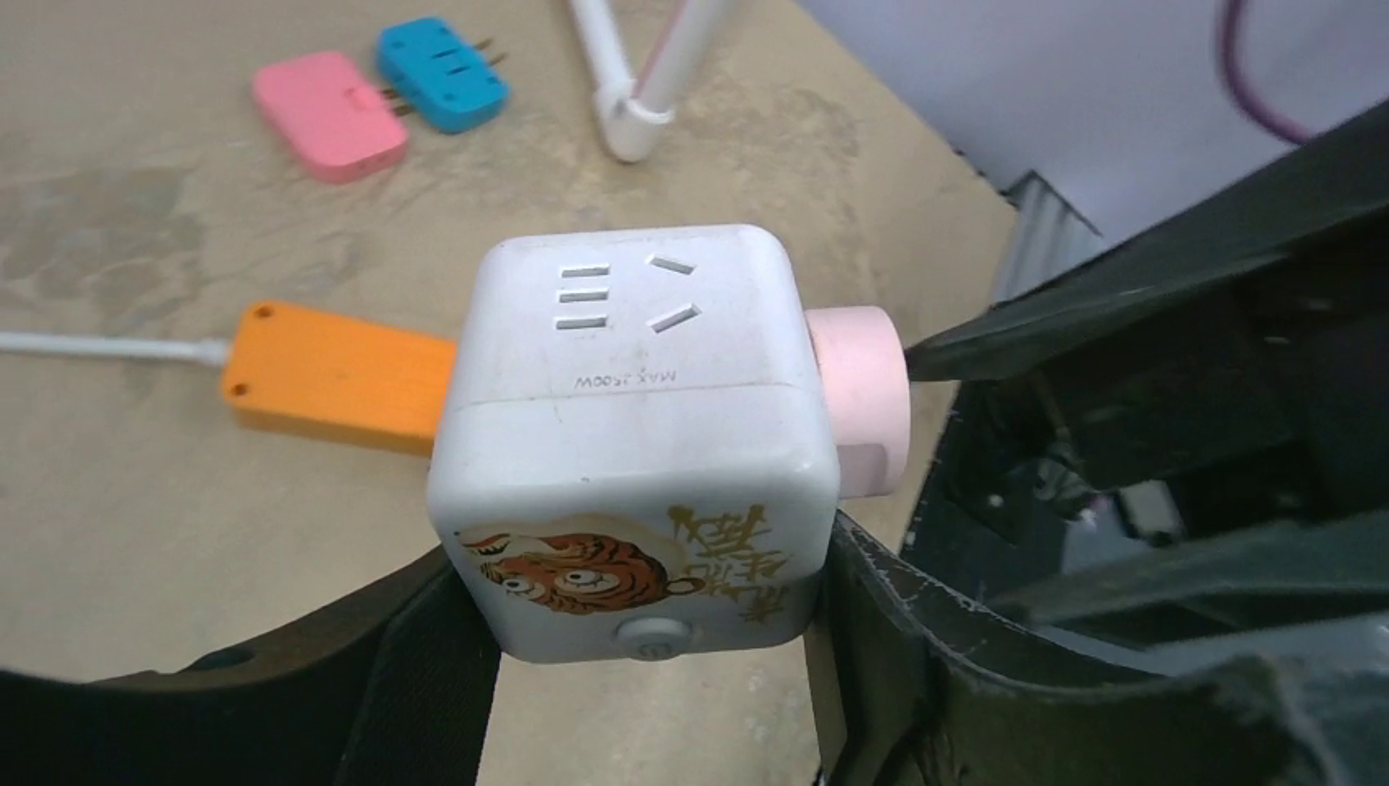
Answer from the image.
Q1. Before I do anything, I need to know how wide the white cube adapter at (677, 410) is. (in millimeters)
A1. Approximately 76 millimeters.

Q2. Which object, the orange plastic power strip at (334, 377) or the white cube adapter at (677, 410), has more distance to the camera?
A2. The orange plastic power strip.

